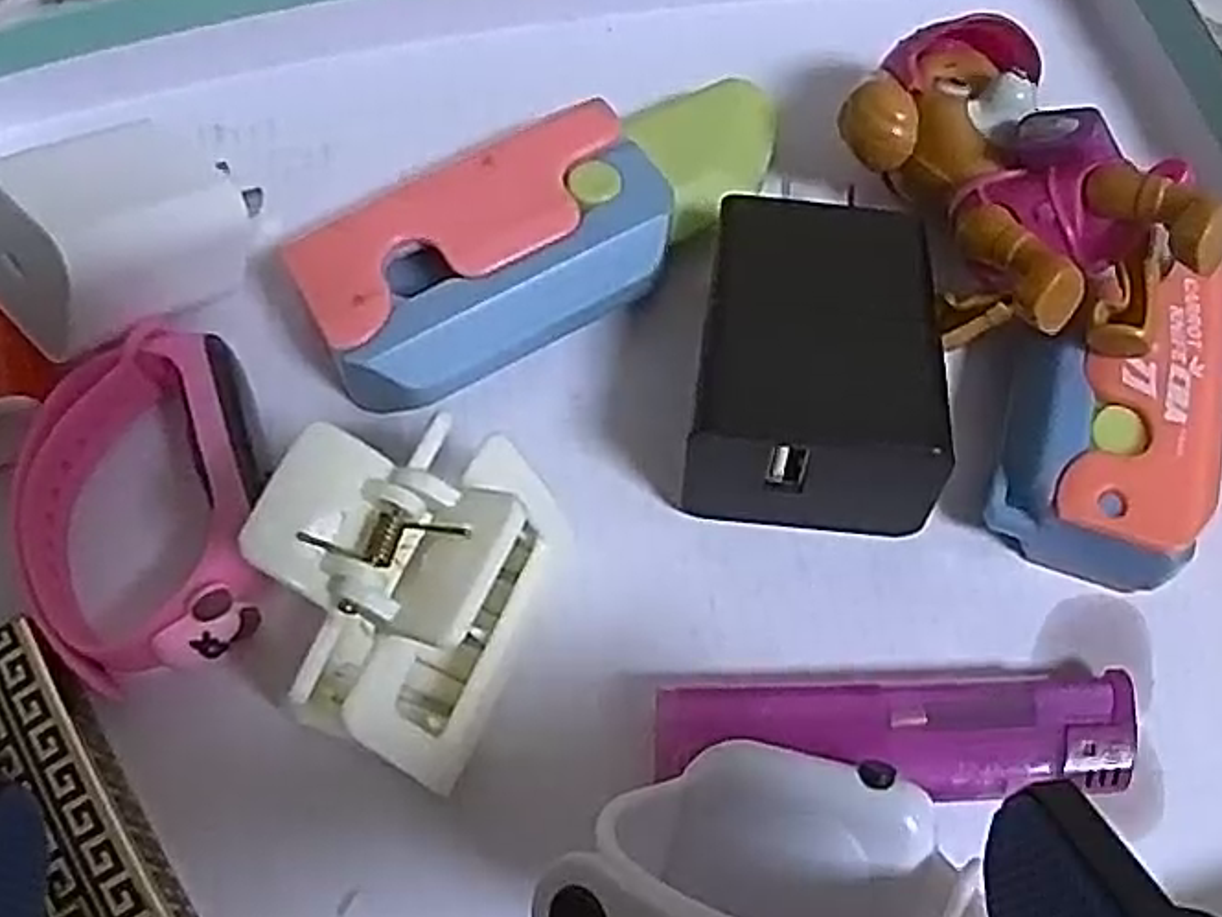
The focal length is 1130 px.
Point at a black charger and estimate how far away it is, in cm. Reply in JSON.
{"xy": [819, 363], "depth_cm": 17.2}
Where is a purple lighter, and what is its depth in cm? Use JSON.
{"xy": [889, 728], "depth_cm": 16.2}
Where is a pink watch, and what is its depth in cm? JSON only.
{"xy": [116, 498], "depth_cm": 20.6}
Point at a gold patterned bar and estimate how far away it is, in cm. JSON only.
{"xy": [92, 877], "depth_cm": 16.1}
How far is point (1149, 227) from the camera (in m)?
0.164
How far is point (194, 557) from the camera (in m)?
0.199
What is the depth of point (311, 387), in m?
0.212
